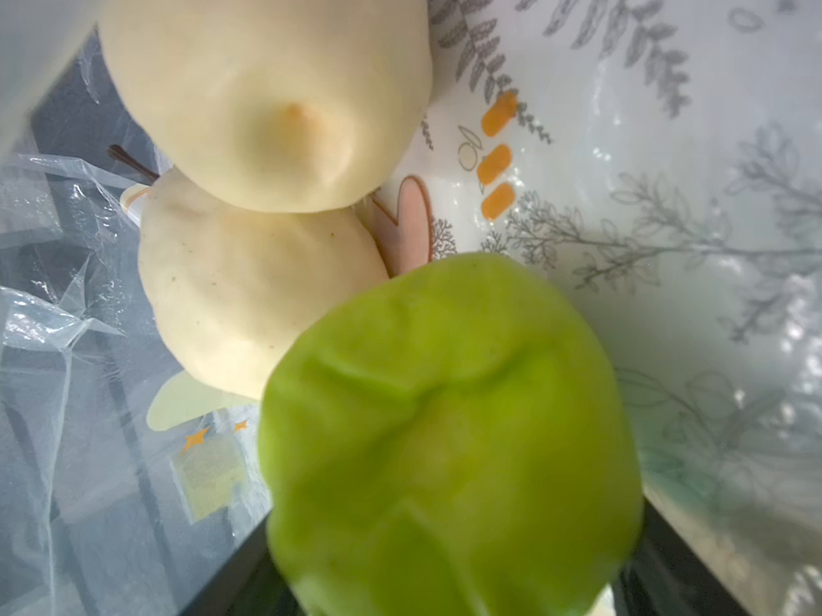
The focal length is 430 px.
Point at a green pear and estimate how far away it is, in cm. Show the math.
Pixel: (447, 450)
Endpoints: (262, 470), (630, 431)
Span in pixels = √((630 − 262)² + (470 − 431)²) = 370 px
Physical span ≈ 6.5 cm
Distance from the camera = focal length × physical span / span in pixels = 430 × 6.5 / 370 = 7.6 cm
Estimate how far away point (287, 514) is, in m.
0.069
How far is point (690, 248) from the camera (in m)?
0.082
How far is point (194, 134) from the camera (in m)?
0.082
